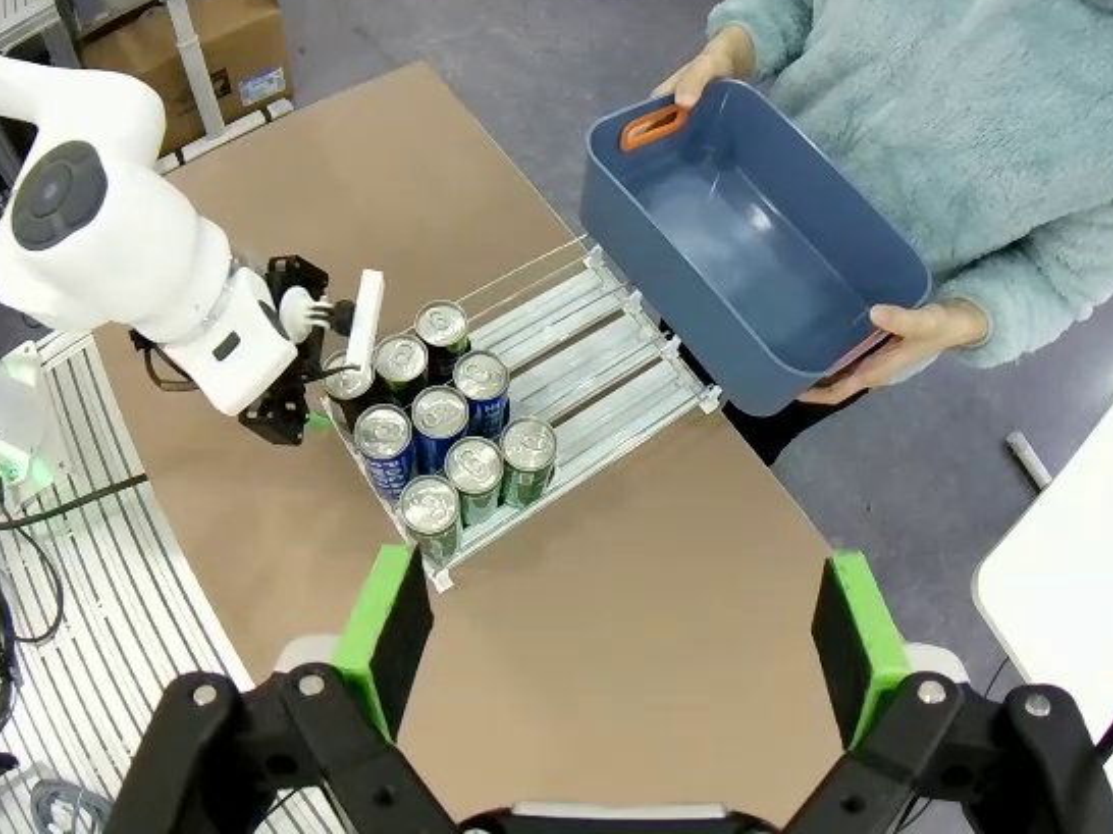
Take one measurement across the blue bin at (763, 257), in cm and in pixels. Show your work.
Physical size ≈ 20.6 cm
Edges: (652, 305), (825, 159)
Size in the image = √((825 − 652)² + (305 − 159)²) = 226 px
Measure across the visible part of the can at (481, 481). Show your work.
Physical size ≈ 4.4 cm
Edges: (449, 481), (500, 481)
Size in the image = 500 − 449 = 51 px
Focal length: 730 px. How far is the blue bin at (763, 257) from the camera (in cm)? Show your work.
Depth = focal length × physical size ÷ size in the image = 730 × 20.6 ÷ 226 = 66.5 cm
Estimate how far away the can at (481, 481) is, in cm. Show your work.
Depth = focal length × physical size ÷ size in the image = 730 × 4.4 ÷ 51 = 63.0 cm
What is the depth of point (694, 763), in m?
0.663
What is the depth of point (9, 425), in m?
0.713
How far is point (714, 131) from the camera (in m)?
0.694
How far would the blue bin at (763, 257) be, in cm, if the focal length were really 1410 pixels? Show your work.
Depth = focal length × physical size ÷ size in the image = 1410 × 20.6 ÷ 226 = 128.5 cm
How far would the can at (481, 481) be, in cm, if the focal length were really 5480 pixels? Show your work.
Depth = focal length × physical size ÷ size in the image = 5480 × 4.4 ÷ 51 = 472.8 cm
